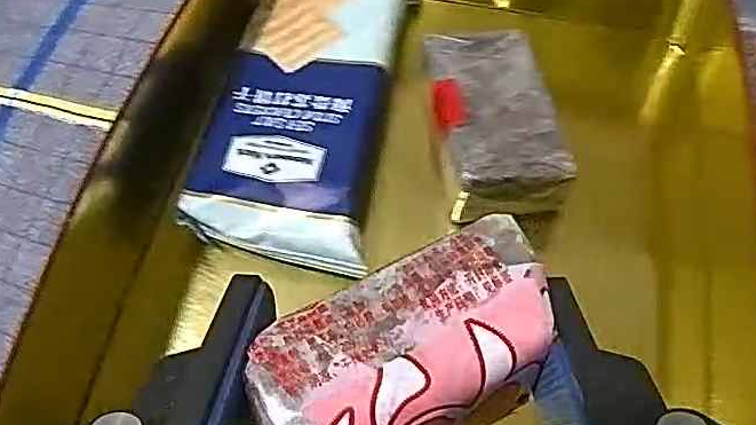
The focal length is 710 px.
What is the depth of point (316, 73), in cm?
23.4
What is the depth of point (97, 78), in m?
0.256
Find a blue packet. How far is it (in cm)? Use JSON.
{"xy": [299, 117], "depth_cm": 22.3}
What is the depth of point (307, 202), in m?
0.203
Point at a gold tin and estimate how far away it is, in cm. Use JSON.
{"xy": [745, 254], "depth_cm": 17.1}
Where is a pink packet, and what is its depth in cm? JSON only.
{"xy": [402, 369], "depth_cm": 9.2}
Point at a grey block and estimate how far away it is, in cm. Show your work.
Pixel: (499, 117)
Endpoints: (440, 147), (561, 124)
Size in the image = √((561 - 440)² + (147 - 124)²) = 123 px
True size ≈ 3.8 cm
Distance from the camera = focal length × true size / size in the image = 710 × 3.8 / 123 = 21.9 cm
